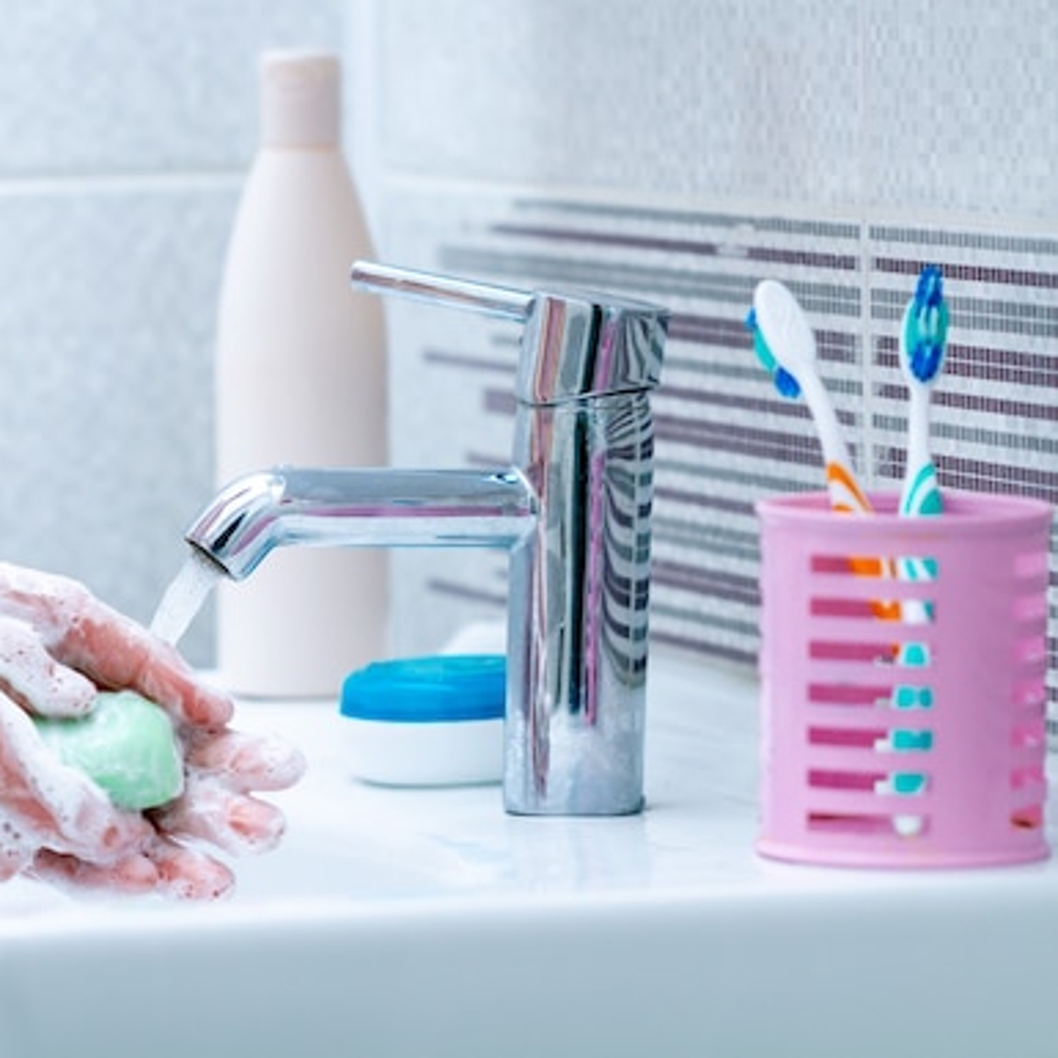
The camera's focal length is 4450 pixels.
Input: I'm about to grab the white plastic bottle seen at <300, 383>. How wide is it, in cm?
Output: 6.3
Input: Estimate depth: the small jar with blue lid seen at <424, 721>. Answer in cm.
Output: 147.0
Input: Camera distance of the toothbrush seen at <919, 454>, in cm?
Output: 130.7
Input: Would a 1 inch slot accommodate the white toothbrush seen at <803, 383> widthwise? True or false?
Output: true
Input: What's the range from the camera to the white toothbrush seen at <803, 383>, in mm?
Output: 1332
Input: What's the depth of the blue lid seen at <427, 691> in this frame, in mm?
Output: 1473
